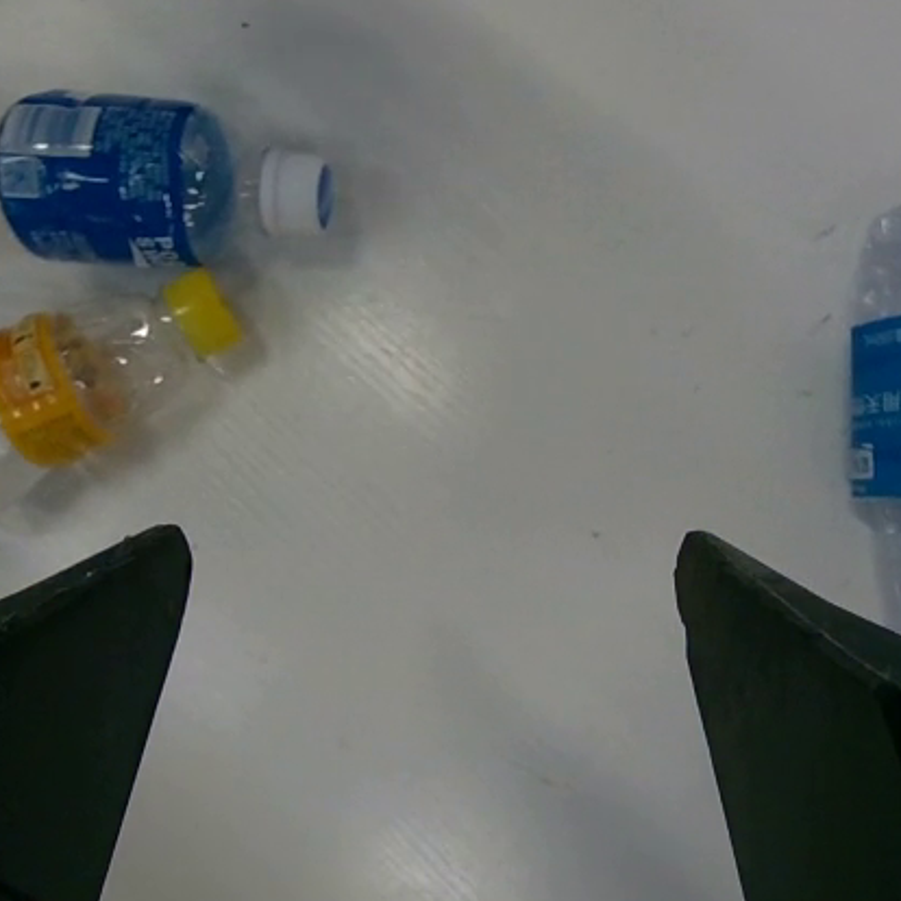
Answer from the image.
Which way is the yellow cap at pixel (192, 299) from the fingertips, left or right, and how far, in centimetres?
left: 9.6 centimetres
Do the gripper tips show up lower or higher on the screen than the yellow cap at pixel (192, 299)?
lower
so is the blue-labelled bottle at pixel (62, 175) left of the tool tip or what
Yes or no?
yes
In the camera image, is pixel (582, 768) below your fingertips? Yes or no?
yes
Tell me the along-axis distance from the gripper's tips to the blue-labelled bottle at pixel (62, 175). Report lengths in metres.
0.183 metres
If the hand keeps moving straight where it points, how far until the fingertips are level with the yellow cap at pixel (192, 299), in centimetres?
16.5 centimetres
